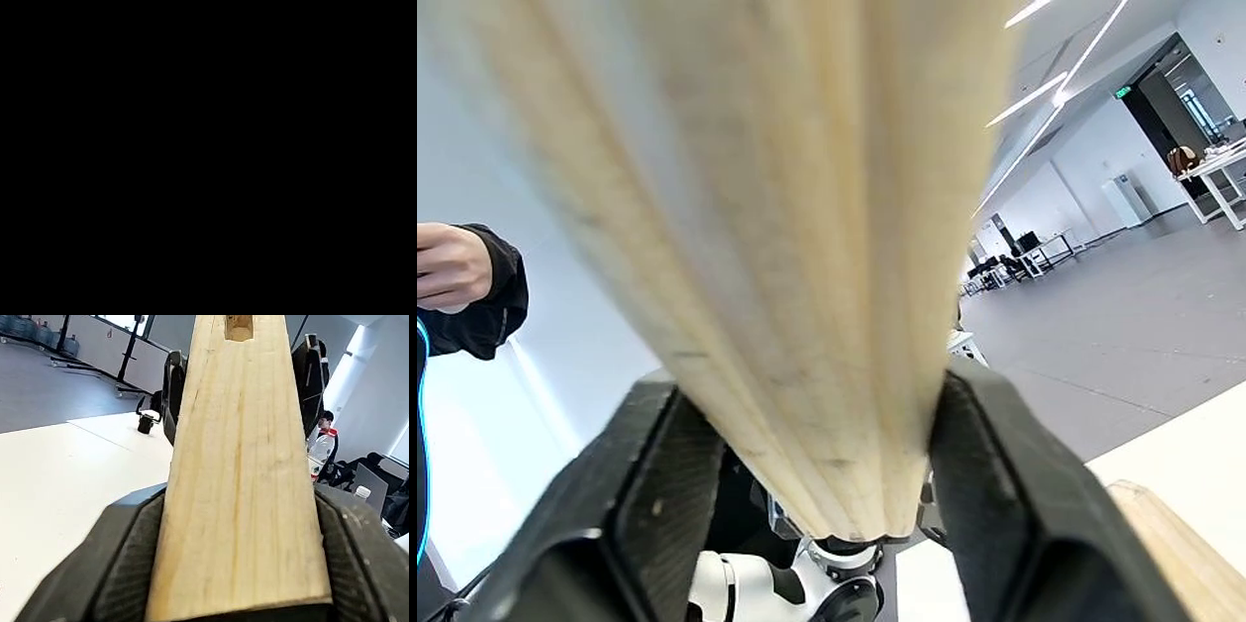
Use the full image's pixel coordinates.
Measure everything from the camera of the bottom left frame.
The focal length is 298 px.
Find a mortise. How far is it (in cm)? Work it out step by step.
Pixel: (239, 319)
Opposite edges: (225, 319), (253, 319)
Size in pixels = 253 - 225 = 28 px
Real size ≈ 1.3 cm
Depth = focal length × real size / size in pixels = 298 × 1.3 / 28 = 13.8 cm
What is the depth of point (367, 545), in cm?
6.2
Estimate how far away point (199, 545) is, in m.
0.074
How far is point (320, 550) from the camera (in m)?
0.072
